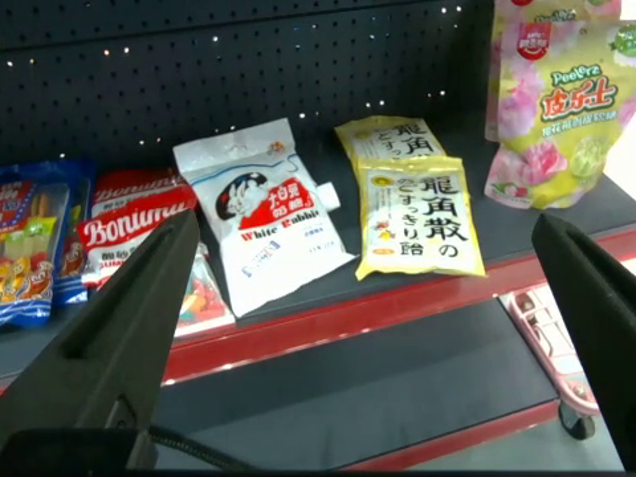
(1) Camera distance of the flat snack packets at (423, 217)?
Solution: 47.7 centimeters
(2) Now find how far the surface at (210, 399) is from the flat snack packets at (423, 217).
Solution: 51.0 centimeters
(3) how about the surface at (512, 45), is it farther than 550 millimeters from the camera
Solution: no
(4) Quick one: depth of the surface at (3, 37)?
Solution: 45.9 centimeters
